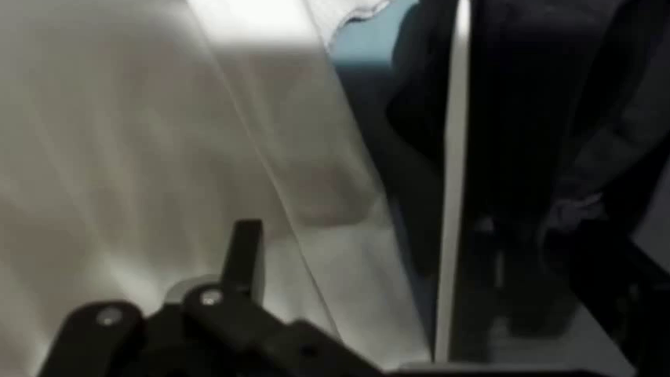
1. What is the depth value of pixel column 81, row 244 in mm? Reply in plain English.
The camera is 201 millimetres from pixel column 81, row 244.
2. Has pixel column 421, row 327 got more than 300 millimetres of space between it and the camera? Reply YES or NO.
NO.
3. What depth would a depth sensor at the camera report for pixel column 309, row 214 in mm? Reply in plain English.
Roughly 195 millimetres.
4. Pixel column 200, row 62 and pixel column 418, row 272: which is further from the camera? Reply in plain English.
Pixel column 418, row 272.
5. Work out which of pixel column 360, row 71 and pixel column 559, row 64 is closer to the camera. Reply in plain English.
Pixel column 559, row 64 is in front.
